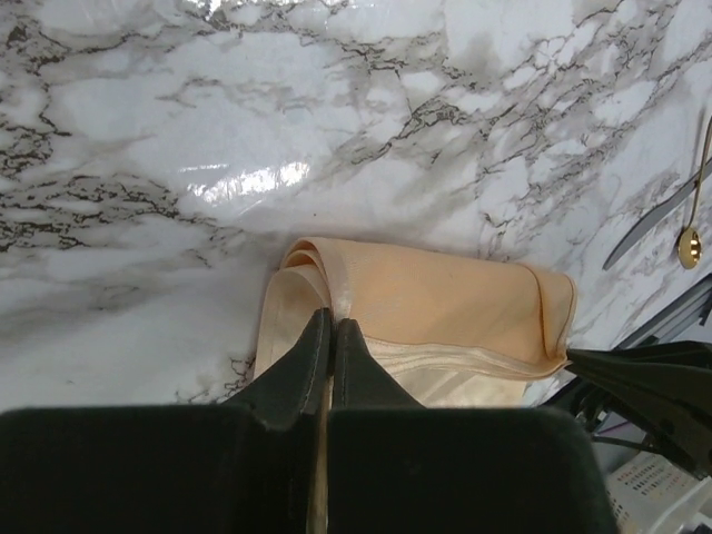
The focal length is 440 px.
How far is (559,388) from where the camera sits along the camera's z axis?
455 millimetres

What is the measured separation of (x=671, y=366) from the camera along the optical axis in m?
0.232

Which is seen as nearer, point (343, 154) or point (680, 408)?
point (343, 154)

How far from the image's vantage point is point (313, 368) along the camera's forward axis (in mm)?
96

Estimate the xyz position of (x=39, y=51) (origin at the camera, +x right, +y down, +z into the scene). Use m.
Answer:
(-0.080, -0.055, 0.108)

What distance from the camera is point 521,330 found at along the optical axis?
278 millimetres

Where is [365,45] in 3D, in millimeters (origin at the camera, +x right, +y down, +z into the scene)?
(2, -84, 161)

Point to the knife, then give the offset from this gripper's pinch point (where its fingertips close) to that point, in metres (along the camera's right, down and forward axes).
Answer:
(659, 217), offset (0.296, -0.072, 0.266)

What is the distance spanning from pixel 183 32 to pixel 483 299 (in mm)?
193

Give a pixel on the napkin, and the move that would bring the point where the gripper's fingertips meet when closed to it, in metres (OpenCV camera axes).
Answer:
(445, 298), offset (0.051, -0.005, 0.077)

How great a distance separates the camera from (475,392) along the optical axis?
1.080 feet

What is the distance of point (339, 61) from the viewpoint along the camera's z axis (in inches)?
6.19

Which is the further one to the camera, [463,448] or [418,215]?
[418,215]

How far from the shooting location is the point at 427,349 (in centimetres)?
23.5

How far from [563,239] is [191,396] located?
0.889ft

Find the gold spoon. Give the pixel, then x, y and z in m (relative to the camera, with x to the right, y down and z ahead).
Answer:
(694, 211), at (0.356, -0.064, 0.457)

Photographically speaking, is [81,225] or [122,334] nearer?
[81,225]

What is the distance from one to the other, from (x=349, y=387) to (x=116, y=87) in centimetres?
10.6

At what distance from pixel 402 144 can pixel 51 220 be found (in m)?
0.133

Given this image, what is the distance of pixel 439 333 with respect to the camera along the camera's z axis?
0.234 metres
